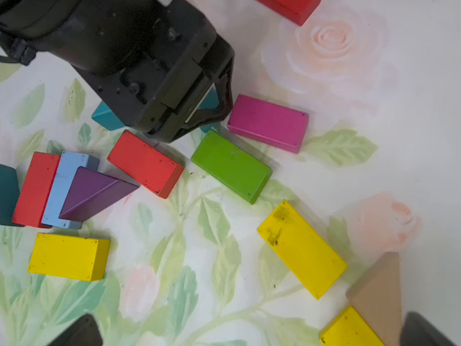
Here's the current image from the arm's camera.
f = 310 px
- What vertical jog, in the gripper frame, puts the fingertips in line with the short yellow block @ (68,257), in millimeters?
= down 90
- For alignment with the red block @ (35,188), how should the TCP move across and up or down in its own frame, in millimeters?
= left 186, then down 56
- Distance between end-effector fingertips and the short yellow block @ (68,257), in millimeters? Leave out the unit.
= 208
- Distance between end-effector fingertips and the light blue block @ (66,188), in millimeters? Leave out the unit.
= 225
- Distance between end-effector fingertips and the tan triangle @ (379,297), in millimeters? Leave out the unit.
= 120
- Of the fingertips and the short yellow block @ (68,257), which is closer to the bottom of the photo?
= the fingertips
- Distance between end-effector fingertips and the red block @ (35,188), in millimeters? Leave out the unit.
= 251
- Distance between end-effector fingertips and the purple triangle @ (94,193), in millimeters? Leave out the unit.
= 188
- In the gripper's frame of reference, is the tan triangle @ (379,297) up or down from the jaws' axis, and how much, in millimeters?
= down 65
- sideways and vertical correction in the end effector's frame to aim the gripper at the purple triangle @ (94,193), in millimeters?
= left 122, then down 45
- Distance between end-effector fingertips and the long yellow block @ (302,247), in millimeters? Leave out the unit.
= 121
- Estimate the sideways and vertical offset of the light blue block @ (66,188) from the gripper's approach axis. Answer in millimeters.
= left 155, then down 53
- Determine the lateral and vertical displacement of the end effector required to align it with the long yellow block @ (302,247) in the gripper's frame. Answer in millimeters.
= right 36, then down 60
